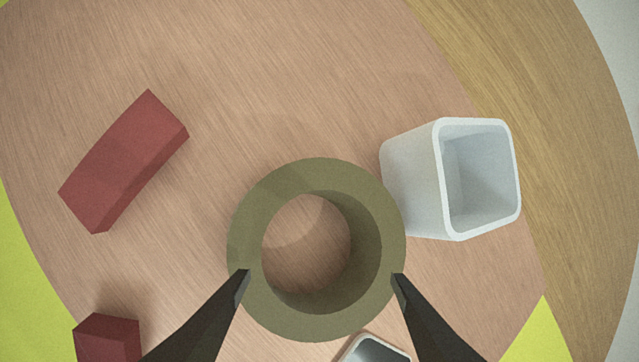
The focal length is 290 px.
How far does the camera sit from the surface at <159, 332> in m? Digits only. 0.170
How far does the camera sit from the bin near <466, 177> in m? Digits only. 0.254
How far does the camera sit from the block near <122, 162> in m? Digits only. 0.148
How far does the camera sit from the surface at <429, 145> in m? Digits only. 0.176
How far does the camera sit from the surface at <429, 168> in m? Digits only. 0.179
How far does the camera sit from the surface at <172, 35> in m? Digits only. 0.192
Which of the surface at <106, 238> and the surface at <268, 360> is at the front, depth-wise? surface at <106, 238>
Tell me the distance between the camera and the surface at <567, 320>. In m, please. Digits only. 1.398
